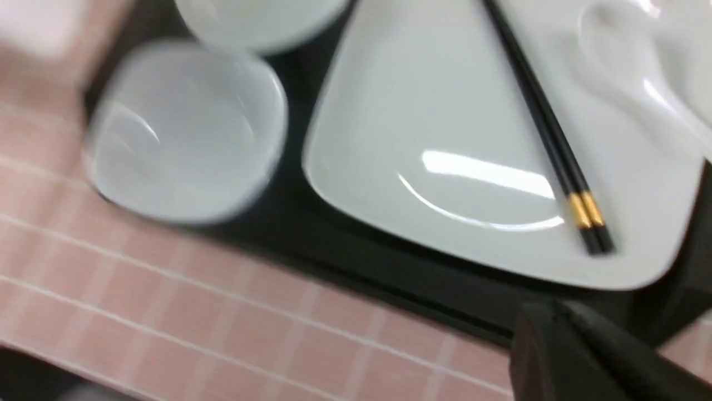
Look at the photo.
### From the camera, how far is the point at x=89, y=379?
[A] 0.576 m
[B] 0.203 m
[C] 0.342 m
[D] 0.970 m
[C]

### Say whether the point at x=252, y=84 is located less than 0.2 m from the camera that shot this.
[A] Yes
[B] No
[B]

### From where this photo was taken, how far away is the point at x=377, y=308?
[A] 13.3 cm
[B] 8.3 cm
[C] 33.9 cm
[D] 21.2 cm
[C]

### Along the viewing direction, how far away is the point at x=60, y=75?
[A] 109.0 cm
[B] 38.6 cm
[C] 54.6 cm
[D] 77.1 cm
[B]

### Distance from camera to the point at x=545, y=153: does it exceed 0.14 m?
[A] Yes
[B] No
[A]

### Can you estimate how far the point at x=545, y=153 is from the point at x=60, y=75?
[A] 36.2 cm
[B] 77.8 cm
[A]

